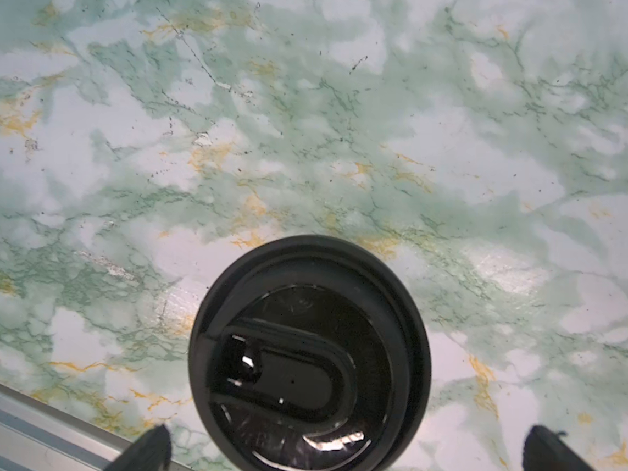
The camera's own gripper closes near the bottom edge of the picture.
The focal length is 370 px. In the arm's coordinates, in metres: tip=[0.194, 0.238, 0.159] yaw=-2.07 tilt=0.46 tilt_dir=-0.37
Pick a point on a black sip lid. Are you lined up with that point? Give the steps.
Black sip lid: at (308, 363)
Going straight down, the gripper lands at: (344, 402)
Gap right in the image: about -0.011 m
Gap up in the image: about 0.012 m
Image right, in the arm's axes = (cos(yaw), sin(yaw)) = (cos(-2.07), sin(-2.07)) = (-0.479, -0.878)
Image up, in the arm's axes = (-sin(yaw), cos(yaw)) = (0.878, -0.479)
Move = gap right * image right + gap up * image up = -0.011 * (-0.479, -0.878) + 0.012 * (0.878, -0.479) = (0.016, 0.004) m
Target = tip + move = (0.194, 0.238) + (0.016, 0.004) = (0.210, 0.242) m
Distance to move = sqrt(0.016^2 + 0.004^2) = 0.016 m
Lined up (within 0.02 m)? 0.016 < 0.02, so yes
